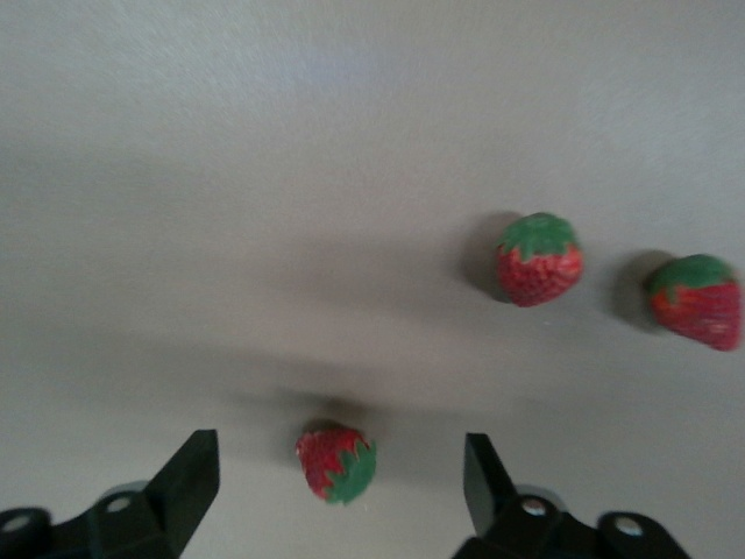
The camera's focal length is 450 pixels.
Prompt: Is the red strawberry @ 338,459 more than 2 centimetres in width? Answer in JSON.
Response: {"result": true}

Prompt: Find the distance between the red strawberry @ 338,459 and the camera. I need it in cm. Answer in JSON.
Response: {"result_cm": 18.8}

